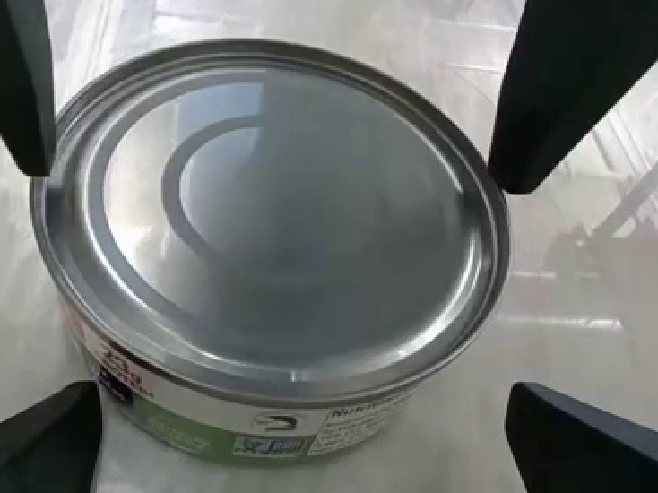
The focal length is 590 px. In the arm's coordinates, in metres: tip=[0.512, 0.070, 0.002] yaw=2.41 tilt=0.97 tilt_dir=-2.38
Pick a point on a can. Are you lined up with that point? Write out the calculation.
Can: pixel (266, 232)
Spot straight below the gripper: (319, 419)
Gap right in the image: about -0.013 m
Gap up in the image: about 0.022 m
Image right, in the arm's axes = (cos(yaw), sin(yaw)) = (cos(2.41), sin(2.41)) = (-0.744, 0.668)
Image up, in the arm's axes = (-sin(yaw), cos(yaw)) = (-0.668, -0.744)
Move = gap right * image right + gap up * image up = -0.013 * (-0.744, 0.668) + 0.022 * (-0.668, -0.744) = (-0.005, -0.025) m
Goal = tip + move = (0.512, 0.070) + (-0.005, -0.025) = (0.507, 0.045) m
Length of the move = sqrt((-0.005)^2 + (-0.025)^2) = 0.025 m
Lined up (within 0.02 m)? 0.025 >= 0.02, so no
